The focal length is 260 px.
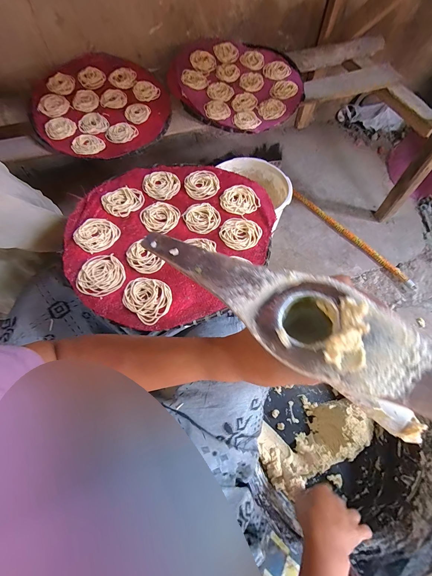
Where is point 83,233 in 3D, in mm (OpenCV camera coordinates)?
(-222, -91, 442)

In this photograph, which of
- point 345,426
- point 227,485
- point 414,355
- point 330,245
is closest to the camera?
point 414,355

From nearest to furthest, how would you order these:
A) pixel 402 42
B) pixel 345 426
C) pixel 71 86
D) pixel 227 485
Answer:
pixel 227 485 < pixel 345 426 < pixel 71 86 < pixel 402 42

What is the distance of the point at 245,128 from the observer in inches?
27.95

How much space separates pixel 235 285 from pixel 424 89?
5.999 feet

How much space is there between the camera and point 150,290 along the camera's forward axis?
399 mm

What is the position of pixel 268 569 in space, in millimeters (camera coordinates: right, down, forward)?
(107, 572, 534)

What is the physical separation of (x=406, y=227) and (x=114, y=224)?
1045 mm

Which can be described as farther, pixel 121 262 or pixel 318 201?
pixel 318 201

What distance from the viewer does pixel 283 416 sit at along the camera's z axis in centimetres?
66.4

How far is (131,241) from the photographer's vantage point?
0.448 metres

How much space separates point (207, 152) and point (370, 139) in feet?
2.520

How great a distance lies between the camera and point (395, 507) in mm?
519

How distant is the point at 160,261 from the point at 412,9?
1.459 metres

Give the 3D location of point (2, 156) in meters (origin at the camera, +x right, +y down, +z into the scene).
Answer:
(-0.515, -0.318, 0.635)

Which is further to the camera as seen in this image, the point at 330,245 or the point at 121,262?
the point at 330,245

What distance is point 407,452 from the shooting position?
0.569 metres

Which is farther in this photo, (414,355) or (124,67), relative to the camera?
(124,67)

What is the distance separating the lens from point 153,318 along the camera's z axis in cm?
38.0

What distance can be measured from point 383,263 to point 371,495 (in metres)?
0.672

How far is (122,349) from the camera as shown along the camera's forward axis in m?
0.282

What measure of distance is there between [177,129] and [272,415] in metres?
0.790

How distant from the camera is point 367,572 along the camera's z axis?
41.6 centimetres
